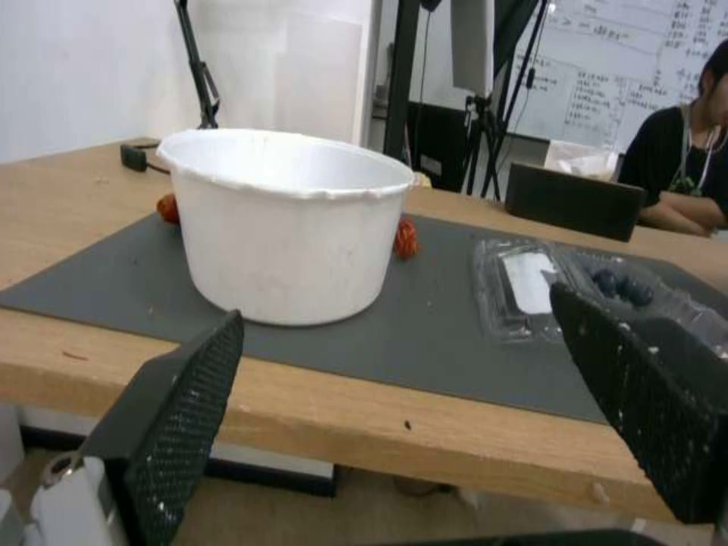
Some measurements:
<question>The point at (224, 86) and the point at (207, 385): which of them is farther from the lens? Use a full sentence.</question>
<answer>As for the point at (224, 86) and the point at (207, 385), the farther away is the point at (224, 86).</answer>
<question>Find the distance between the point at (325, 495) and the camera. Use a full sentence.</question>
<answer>The photo places the point at (325, 495) at a depth of 1.101 meters.</answer>
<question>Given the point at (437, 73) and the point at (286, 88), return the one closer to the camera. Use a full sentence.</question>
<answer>Of the point at (437, 73) and the point at (286, 88), the lower depth value goes to the point at (286, 88).</answer>
